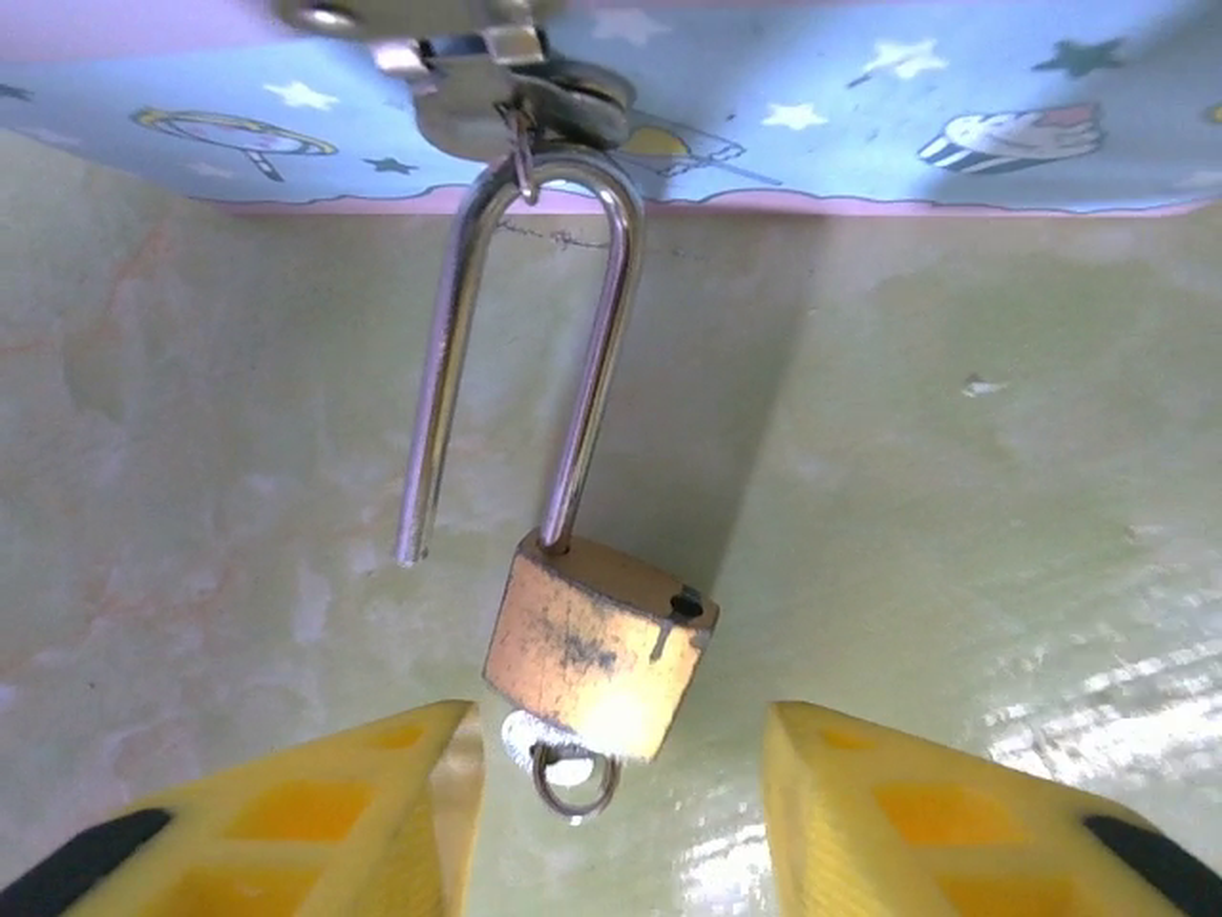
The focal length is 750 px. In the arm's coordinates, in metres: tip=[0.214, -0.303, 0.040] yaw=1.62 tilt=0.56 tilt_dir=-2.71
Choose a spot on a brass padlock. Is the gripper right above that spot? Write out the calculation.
Brass padlock: at (596, 646)
Going straight down, the gripper lands at: (634, 673)
Gap right in the picture ≈ -0.006 m
Gap up in the picture ≈ 0.003 m
Picture right, in the arm's axes = (cos(yaw), sin(yaw)) = (cos(1.62), sin(1.62)) = (-0.049, 0.999)
Picture up, in the arm's axes = (-sin(yaw), cos(yaw)) = (-0.999, -0.049)
Move = gap right × picture right + gap up × picture up = -0.006 × (-0.049, 0.999) + 0.003 × (-0.999, -0.049) = (-0.003, -0.006) m
Goal = tip + move = (0.214, -0.303) + (-0.003, -0.006) = (0.211, -0.309) m
Length of the move = √((-0.003)² + (-0.006)²) = 0.007 m
Lined up (within 0.02 m)? 0.007 < 0.02, so yes
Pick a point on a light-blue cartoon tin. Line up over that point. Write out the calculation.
Light-blue cartoon tin: at (860, 115)
Going straight down, the gripper lands at: (634, 673)
Gap right in the picture ≈ 0.027 m
Gap up in the picture ≈ 0.065 m
Picture right, in the arm's axes = (cos(yaw), sin(yaw)) = (cos(1.62), sin(1.62)) = (-0.049, 0.999)
Picture up, in the arm's axes = (-sin(yaw), cos(yaw)) = (-0.999, -0.049)
Move = gap right × picture right + gap up × picture up = 0.027 × (-0.049, 0.999) + 0.065 × (-0.999, -0.049) = (-0.066, 0.024) m
Goal = tip + move = (0.214, -0.303) + (-0.066, 0.024) = (0.148, -0.279) m
Length of the move = √((-0.066)² + 0.024²) = 0.070 m
Lined up already (within 0.02 m)? 0.070 ≥ 0.02, so no
